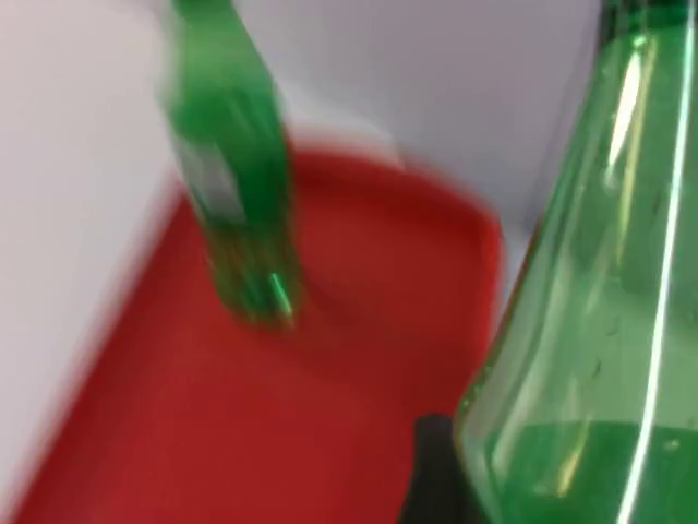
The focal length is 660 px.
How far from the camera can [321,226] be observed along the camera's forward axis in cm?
58.2

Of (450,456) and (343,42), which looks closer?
(450,456)

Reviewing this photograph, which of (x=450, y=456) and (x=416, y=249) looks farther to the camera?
(x=416, y=249)

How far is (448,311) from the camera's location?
0.526 meters

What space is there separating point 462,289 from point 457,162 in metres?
0.114

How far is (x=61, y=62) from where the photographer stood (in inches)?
28.79

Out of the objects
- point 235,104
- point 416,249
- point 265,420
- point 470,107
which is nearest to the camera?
point 235,104

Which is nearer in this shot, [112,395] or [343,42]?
[112,395]

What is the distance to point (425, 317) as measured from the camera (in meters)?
0.522

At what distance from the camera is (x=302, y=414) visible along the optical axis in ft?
1.534

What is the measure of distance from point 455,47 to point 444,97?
46mm

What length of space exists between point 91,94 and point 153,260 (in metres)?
0.251

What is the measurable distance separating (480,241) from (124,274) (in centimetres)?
29.9

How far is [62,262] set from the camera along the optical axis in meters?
0.552

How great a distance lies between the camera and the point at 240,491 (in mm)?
431

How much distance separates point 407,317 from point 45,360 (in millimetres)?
272

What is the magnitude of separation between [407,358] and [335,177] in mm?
195

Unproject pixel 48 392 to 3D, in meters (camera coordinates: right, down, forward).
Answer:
(-0.212, 0.079, 0.476)

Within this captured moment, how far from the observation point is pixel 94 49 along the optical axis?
74.9cm

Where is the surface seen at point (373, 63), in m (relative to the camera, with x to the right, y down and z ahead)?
(0.021, -0.175, 0.539)

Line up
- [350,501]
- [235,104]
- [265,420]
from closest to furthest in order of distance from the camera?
1. [235,104]
2. [350,501]
3. [265,420]

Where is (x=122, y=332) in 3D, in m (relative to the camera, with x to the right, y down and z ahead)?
(-0.170, 0.039, 0.506)

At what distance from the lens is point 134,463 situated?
0.441 metres
